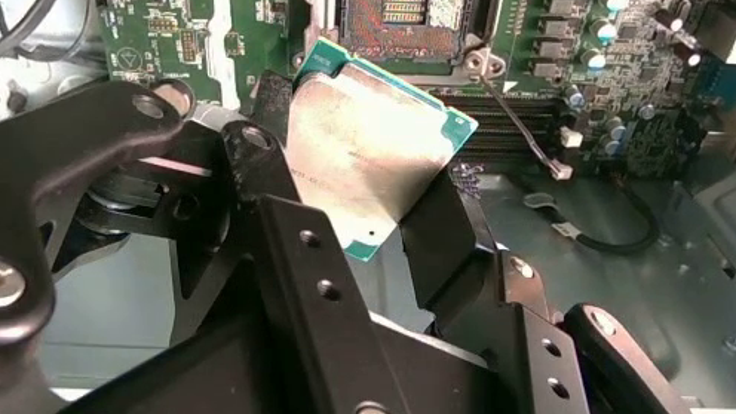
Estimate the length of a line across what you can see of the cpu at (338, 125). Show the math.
Actual size ≈ 4.2 cm
Edges: (294, 89), (421, 194)
Size in the image = √((421 − 294)² + (194 − 89)²) = 165 px
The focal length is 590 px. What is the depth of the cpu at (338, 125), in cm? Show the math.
Depth = focal length × actual size / size in the image = 590 × 4.2 / 165 = 15.0 cm
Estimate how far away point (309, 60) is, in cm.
14.1
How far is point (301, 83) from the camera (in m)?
0.137
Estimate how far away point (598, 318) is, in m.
0.111
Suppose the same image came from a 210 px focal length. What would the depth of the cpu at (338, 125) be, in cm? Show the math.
Depth = focal length × actual size / size in the image = 210 × 4.2 / 165 = 5.3 cm
